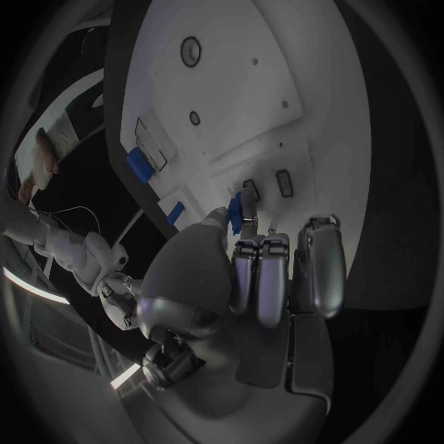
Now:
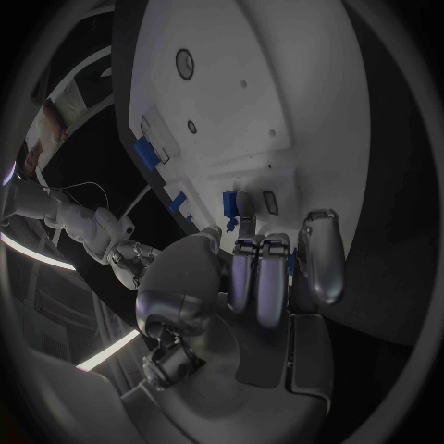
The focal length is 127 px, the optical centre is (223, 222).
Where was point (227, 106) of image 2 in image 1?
[236, 86]
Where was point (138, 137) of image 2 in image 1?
[129, 150]
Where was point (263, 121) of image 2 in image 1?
[275, 94]
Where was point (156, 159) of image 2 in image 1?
[150, 169]
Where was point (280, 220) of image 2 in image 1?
[294, 203]
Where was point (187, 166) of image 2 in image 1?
[185, 170]
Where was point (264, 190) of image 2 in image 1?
[277, 170]
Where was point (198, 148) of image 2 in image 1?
[200, 142]
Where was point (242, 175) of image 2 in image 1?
[252, 160]
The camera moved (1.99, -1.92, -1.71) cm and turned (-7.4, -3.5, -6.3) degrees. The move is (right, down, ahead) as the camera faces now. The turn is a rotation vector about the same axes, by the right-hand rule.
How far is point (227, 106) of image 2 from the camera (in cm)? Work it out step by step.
Same point in image 1: (236, 86)
Lens distortion: too large to triangulate
Depth by eye ~ 7.7 cm
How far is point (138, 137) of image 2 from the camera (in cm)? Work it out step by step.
Same point in image 1: (129, 150)
Lens distortion: too large to triangulate
Depth by eye ~ 24.1 cm
